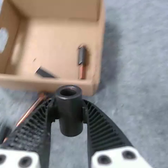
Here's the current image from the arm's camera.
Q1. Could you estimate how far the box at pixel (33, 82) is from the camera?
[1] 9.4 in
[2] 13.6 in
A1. [1] 9.4 in

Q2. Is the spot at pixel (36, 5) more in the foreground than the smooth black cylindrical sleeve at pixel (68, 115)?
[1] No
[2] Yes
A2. [1] No

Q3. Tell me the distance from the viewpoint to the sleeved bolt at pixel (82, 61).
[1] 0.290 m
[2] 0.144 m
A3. [1] 0.290 m

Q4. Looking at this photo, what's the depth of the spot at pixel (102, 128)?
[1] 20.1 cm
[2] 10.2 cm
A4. [2] 10.2 cm

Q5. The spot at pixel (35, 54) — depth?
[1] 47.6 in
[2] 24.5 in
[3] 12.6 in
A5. [3] 12.6 in

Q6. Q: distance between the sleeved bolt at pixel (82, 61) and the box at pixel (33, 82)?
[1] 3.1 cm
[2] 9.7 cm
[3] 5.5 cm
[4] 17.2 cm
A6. [2] 9.7 cm

